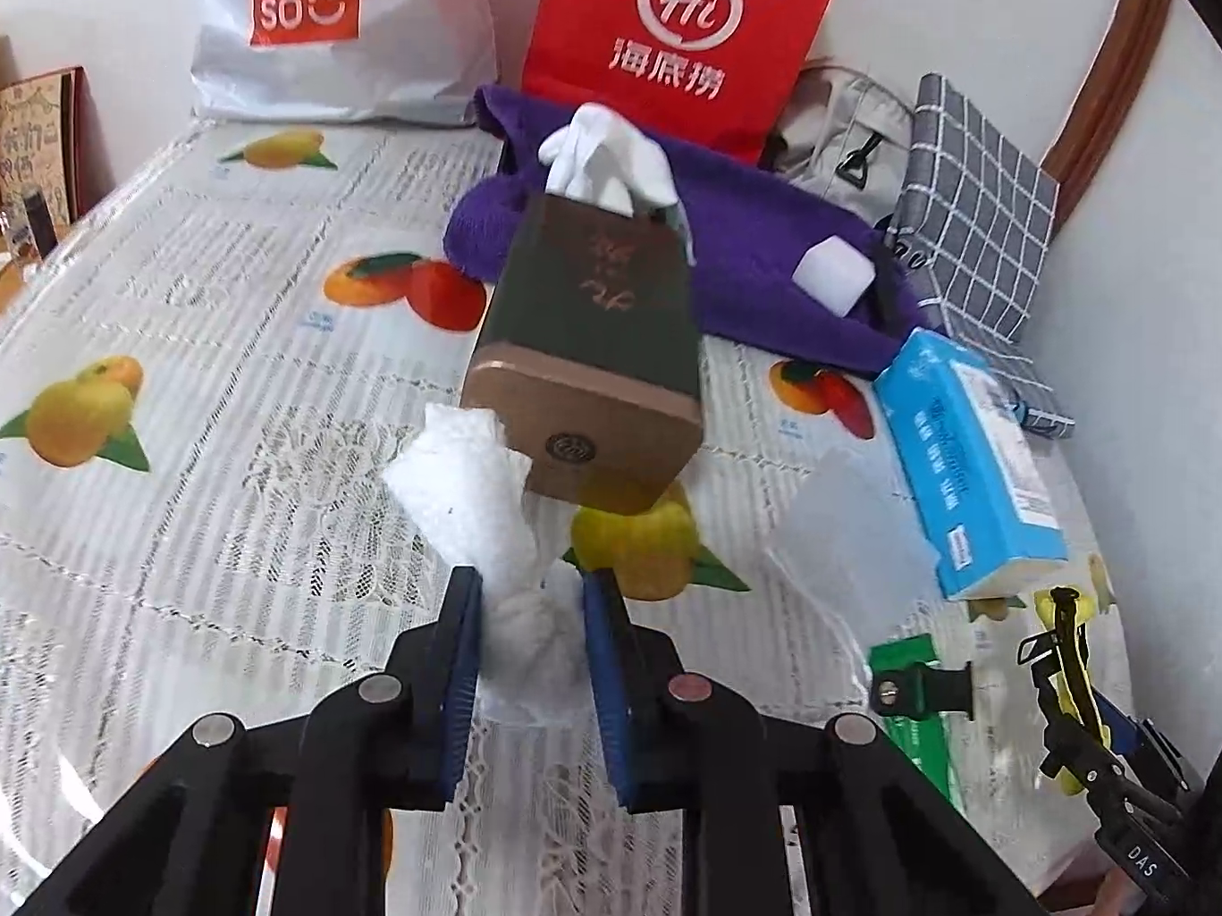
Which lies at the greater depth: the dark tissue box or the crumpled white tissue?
dark tissue box
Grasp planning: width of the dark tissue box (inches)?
3.0
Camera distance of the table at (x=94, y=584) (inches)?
5.7
